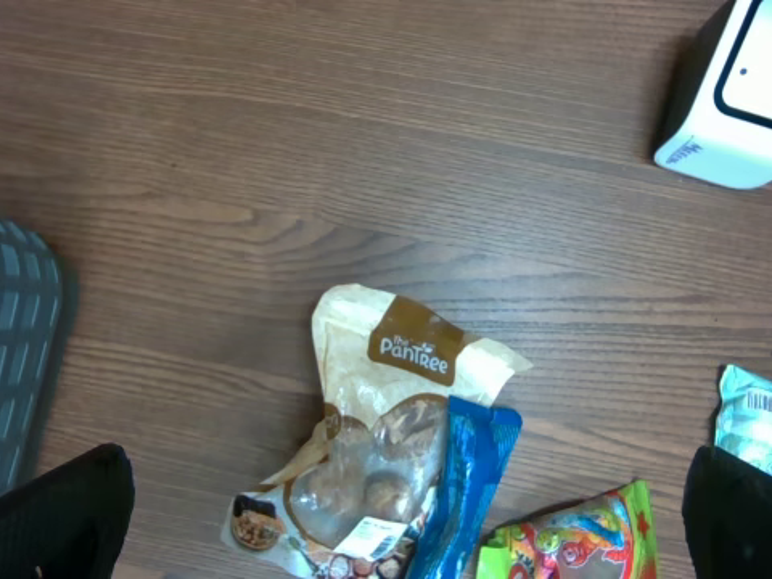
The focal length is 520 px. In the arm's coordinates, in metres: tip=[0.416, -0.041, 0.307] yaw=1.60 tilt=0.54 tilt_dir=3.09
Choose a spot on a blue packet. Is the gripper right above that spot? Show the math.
Blue packet: at (483, 427)
Spot straight below the gripper: (378, 373)
Gap right in the picture ~ 0.077 m
Gap up in the picture ~ -0.039 m
Picture right, in the arm's axes = (cos(yaw), sin(yaw)) = (cos(1.60), sin(1.60)) = (-0.029, 1.000)
Picture up, in the arm's axes = (-sin(yaw), cos(yaw)) = (-1.000, -0.029)
Move = gap right * picture right + gap up * picture up = 0.077 * (-0.029, 1.000) + (-0.039) * (-1.000, -0.029) = (0.037, 0.078) m
New position = tip + move = (0.416, -0.041) + (0.037, 0.078) = (0.453, 0.037) m
Distance to move = sqrt(0.037**2 + 0.078**2) = 0.086 m
Lined up (within 0.02 m)? 0.086 >= 0.02, so no
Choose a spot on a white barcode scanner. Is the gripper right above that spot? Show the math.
White barcode scanner: at (764, 65)
Spot straight below the gripper: (378, 373)
Gap right in the picture ~ 0.260 m
Gap up in the picture ~ 0.213 m
Picture right, in the arm's axes = (cos(yaw), sin(yaw)) = (cos(1.60), sin(1.60)) = (-0.029, 1.000)
Picture up, in the arm's axes = (-sin(yaw), cos(yaw)) = (-1.000, -0.029)
Move = gap right * picture right + gap up * picture up = 0.260 * (-0.029, 1.000) + 0.213 * (-1.000, -0.029) = (-0.221, 0.254) m
New position = tip + move = (0.416, -0.041) + (-0.221, 0.254) = (0.195, 0.213) m
Distance to move = sqrt((-0.221)**2 + 0.254**2) = 0.337 m
Lined up (within 0.02 m)? 0.337 >= 0.02, so no
